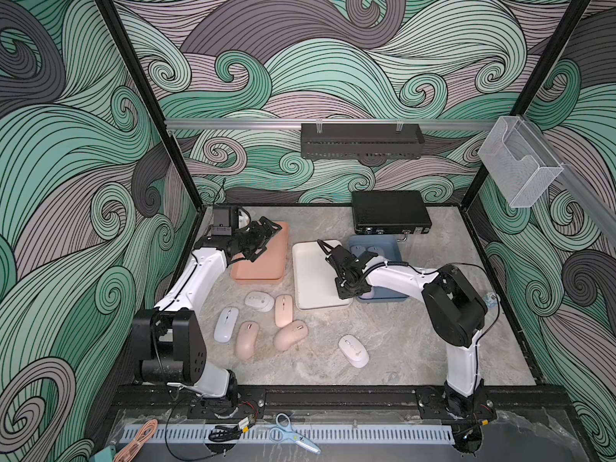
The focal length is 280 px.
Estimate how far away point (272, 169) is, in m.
1.158
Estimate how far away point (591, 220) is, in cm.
66.0
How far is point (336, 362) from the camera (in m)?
0.822
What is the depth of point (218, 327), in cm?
87.8
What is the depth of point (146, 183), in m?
0.913
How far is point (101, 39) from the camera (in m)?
0.733
